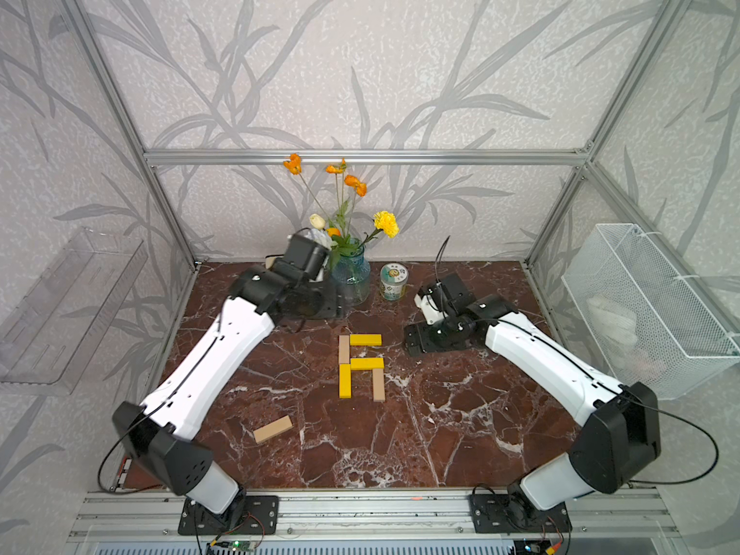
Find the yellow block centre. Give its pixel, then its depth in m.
(358, 363), 0.977 m
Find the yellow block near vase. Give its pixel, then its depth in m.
(354, 340), 1.032 m
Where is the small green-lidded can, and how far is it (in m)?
(394, 276), 1.079 m
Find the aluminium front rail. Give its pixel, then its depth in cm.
(378, 514), 76.6 cm
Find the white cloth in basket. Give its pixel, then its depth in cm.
(618, 325), 77.6 cm
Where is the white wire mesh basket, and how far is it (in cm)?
(636, 317), 77.8 cm
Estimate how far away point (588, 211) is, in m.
1.003
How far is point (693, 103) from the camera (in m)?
0.702
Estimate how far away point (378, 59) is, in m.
0.810
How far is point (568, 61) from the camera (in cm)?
81.3
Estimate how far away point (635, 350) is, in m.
0.753
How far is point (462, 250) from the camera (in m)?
1.265
